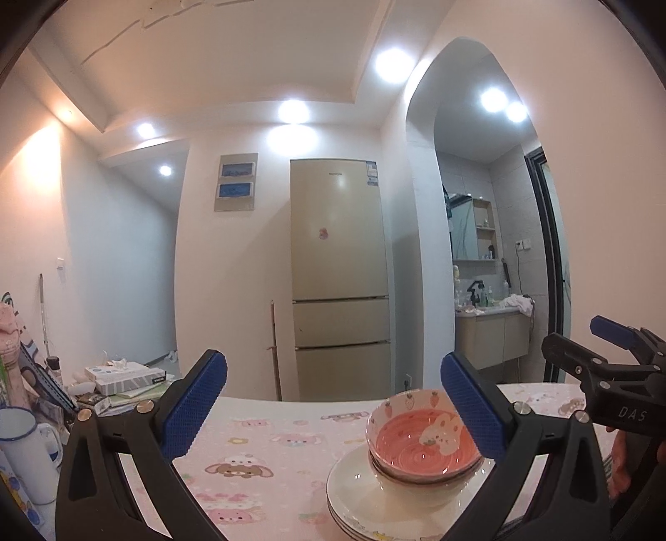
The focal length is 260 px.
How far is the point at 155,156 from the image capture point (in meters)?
1.90

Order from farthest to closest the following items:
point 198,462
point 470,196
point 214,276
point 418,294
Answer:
point 470,196
point 214,276
point 418,294
point 198,462

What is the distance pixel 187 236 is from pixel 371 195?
4.495ft

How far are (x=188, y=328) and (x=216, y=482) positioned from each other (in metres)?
1.68

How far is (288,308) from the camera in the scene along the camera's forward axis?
5.189ft

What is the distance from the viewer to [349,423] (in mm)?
438

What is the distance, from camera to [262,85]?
4.892 ft

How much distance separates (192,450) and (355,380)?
109.6cm

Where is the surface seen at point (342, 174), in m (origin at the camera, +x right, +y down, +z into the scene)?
(0.063, -0.598, 1.392)

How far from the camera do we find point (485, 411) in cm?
6.6

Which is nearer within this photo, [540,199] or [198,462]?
[198,462]

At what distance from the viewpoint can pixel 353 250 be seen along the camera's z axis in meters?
1.36

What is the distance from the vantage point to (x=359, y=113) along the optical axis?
5.950 ft

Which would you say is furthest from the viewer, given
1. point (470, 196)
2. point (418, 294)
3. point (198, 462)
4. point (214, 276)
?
point (470, 196)

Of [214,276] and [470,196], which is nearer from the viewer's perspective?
[214,276]

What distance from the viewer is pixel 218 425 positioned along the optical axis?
0.40 metres

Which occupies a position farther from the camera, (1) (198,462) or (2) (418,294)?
(2) (418,294)

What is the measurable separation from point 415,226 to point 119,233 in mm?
3089

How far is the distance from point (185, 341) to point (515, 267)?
287.2 cm

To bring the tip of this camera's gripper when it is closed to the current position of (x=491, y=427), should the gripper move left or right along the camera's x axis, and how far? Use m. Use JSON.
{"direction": "right", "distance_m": 0.052}

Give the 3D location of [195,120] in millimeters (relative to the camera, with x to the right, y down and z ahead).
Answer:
(-1167, -1350, 1659)

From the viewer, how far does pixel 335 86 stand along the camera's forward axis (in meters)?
1.58

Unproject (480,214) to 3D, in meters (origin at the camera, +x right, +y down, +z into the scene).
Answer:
(1.414, -0.605, 2.080)

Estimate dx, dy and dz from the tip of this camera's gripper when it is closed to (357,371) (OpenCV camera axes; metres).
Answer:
(0.141, 0.468, 1.171)

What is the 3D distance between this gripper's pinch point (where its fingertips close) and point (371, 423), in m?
0.14

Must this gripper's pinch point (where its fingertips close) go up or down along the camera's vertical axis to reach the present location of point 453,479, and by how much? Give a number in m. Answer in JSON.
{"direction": "down", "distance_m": 0.130}

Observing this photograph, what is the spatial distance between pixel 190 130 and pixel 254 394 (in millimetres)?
2293
